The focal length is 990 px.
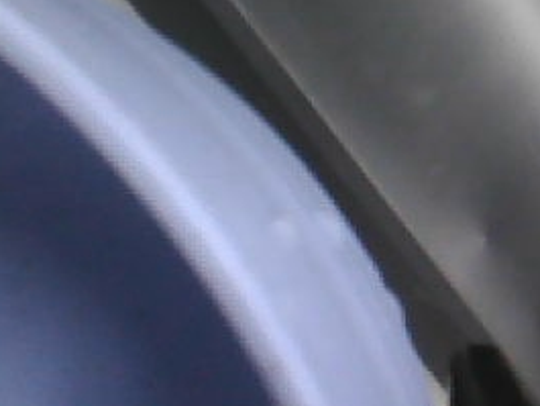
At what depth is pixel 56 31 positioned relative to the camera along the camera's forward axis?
0.093m

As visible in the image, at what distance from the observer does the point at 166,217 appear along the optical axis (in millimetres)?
84

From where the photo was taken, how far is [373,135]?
10.93 inches

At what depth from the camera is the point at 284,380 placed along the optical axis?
0.261ft

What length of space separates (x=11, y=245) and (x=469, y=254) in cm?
15.7

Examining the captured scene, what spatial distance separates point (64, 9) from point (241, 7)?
162 millimetres

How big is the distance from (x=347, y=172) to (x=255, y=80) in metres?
0.036

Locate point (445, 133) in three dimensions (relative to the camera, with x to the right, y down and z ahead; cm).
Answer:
(5.0, -2.0, 28.4)

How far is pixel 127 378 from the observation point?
0.557 ft

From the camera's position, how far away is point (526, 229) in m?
0.295

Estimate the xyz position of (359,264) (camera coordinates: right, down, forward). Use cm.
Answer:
(1.0, 0.7, 11.2)

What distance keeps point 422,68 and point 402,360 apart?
18.4 cm

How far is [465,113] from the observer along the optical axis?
0.285 m

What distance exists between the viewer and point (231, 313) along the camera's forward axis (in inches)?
3.21

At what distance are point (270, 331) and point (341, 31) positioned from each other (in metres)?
0.199

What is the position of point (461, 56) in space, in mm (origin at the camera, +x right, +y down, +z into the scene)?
(55, -42, 282)

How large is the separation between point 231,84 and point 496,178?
0.278 feet

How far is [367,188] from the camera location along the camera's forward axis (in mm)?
278
